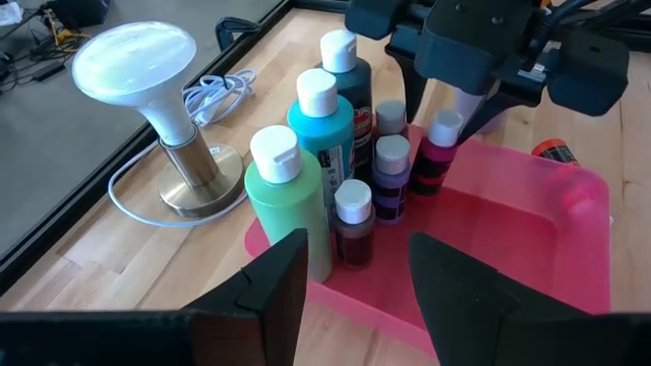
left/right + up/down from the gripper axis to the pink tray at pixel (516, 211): Right 179 millimetres, down 82 millimetres
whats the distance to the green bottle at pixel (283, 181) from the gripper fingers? 92 millimetres
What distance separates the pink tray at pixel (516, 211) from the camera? 331 millimetres
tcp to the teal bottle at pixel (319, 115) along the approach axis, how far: 131 millimetres
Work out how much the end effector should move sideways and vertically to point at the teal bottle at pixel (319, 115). Left 16 millimetres, up 24 millimetres
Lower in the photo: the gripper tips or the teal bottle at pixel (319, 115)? The gripper tips
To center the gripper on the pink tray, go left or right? Right
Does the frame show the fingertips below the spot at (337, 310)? No
